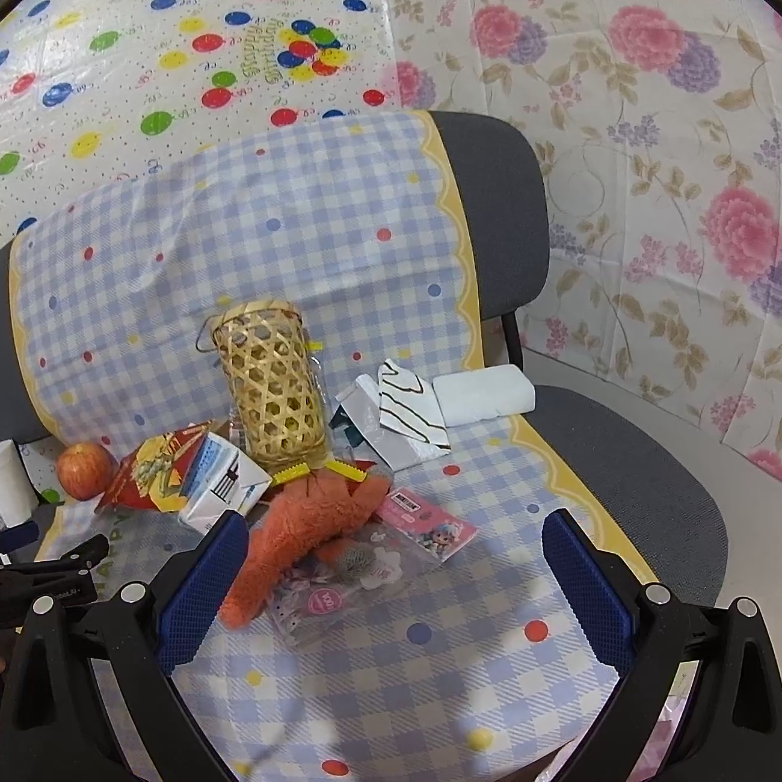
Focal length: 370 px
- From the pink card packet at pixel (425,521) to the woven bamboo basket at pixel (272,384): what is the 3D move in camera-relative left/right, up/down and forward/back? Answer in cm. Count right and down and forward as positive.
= -12.3, -10.1, 3.7
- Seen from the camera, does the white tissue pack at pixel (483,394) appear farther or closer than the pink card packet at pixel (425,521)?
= farther
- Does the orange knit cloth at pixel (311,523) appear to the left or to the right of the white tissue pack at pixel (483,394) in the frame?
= left
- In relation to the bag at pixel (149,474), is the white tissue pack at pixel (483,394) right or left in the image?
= right
